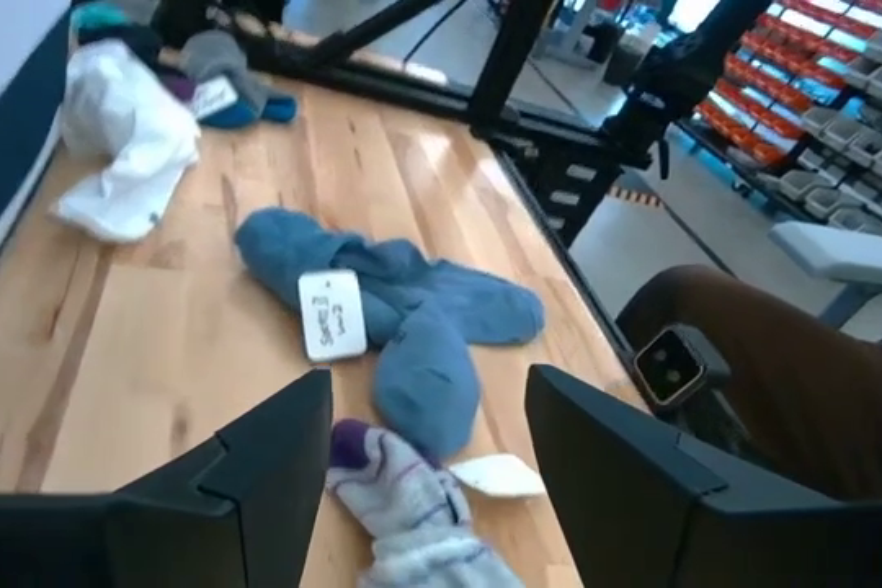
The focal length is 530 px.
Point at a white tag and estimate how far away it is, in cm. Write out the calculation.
Location: (329, 288)
Edge pixels: (326, 272), (338, 357)
Span in pixels = sqrt((338 - 326)^2 + (357 - 272)^2) = 86 px
True span ≈ 5.1 cm
Distance = focal length * true span / span in pixels = 530 * 5.1 / 86 = 31.4 cm
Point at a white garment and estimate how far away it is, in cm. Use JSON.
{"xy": [126, 121], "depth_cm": 35.3}
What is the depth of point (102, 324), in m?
0.278
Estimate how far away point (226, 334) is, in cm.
30.2
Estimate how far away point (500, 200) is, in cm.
55.1
